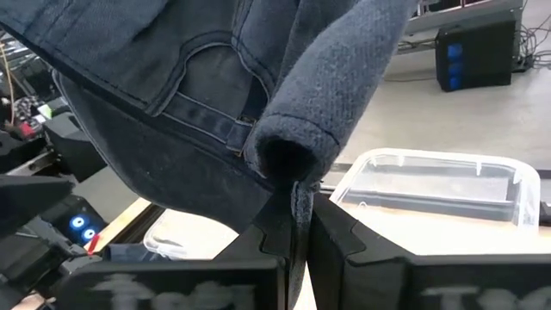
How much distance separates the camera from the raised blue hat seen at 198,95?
The camera is 14.9 centimetres from the raised blue hat seen at 198,95.
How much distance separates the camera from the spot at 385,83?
The camera is 291.1 centimetres from the spot at 385,83.
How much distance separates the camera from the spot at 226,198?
The camera is 14.9 centimetres from the spot at 226,198.
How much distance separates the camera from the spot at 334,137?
The camera is 8.9 centimetres from the spot at 334,137.
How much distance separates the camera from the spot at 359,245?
The camera is 6.3 centimetres from the spot at 359,245.
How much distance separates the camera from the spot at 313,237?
The camera is 8.4 centimetres from the spot at 313,237.
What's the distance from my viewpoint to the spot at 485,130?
The camera is 182.9 centimetres from the spot at 485,130.
